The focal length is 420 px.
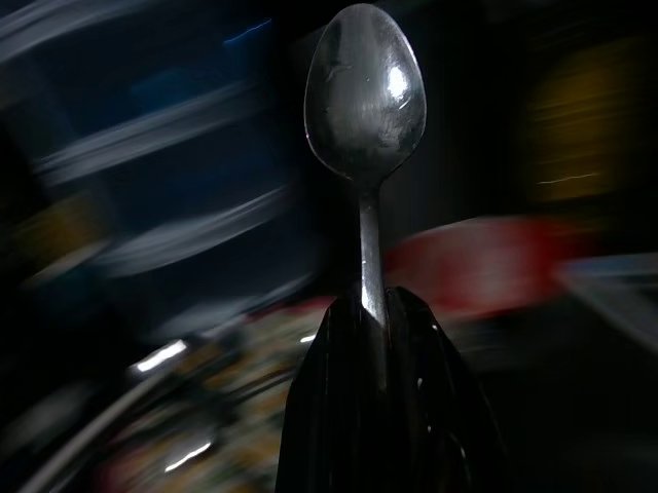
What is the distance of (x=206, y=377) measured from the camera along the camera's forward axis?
13.53 inches

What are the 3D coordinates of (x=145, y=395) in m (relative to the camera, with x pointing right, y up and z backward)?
(-0.157, -0.126, -0.349)

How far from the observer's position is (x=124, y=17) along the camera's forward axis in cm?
36.5

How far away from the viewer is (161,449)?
0.28 metres

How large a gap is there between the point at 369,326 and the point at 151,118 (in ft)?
1.24

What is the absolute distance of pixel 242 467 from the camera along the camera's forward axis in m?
0.24

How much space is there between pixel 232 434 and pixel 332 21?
248mm

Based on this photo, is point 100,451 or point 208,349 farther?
point 208,349

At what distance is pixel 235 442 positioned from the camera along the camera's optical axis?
0.869 feet

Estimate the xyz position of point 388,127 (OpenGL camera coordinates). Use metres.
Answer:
(0.016, 0.034, -0.122)

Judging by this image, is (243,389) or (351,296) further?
(243,389)

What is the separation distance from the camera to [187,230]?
1.399ft

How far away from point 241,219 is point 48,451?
0.835ft

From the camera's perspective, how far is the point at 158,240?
427mm

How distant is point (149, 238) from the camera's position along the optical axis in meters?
0.43

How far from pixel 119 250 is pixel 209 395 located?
20.2 centimetres

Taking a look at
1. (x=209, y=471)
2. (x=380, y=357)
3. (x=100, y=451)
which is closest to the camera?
(x=380, y=357)

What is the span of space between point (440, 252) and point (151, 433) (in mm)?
258

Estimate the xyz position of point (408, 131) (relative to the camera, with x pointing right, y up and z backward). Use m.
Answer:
(0.022, 0.033, -0.123)

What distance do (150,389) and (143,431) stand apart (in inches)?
2.07

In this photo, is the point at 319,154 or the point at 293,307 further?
the point at 293,307

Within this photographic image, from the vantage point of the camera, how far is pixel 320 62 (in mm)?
131

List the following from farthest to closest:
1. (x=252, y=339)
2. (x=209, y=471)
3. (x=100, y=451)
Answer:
(x=252, y=339) → (x=100, y=451) → (x=209, y=471)
